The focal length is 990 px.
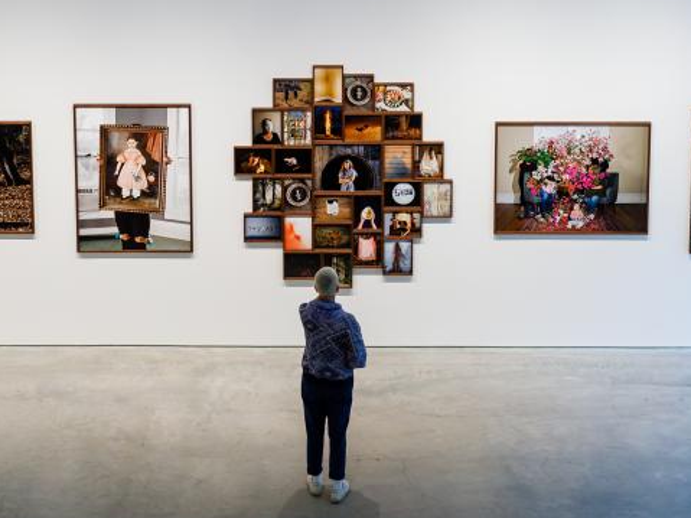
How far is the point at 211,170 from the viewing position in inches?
459

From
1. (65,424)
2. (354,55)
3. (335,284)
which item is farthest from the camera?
(354,55)

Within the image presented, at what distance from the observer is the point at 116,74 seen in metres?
11.5

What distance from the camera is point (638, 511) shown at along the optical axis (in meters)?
7.13

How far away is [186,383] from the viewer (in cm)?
1040

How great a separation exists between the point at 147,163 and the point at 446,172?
3.53m

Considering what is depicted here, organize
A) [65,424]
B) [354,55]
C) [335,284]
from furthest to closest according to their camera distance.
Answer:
[354,55] > [65,424] > [335,284]

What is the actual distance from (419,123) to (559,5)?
2125 mm

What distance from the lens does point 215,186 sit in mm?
11682

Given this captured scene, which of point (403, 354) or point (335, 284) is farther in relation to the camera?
point (403, 354)

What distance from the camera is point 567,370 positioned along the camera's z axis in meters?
11.0

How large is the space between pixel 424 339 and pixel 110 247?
3924 mm

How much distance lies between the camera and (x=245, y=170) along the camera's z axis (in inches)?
458

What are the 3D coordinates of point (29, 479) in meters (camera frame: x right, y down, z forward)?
(-2.44, 1.70, 7.63)

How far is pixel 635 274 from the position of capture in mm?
11852

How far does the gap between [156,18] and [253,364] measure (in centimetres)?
418

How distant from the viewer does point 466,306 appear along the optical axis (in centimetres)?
1188

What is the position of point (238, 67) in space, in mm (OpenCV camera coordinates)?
(-1253, -2251, 11499)

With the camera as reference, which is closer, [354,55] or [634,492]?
[634,492]

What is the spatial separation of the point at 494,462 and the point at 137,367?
4587 mm

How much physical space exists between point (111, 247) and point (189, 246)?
0.94 meters

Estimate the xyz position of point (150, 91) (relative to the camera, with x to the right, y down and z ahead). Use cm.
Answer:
(-229, -197, 1153)

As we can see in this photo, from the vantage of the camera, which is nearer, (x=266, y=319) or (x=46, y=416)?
(x=46, y=416)
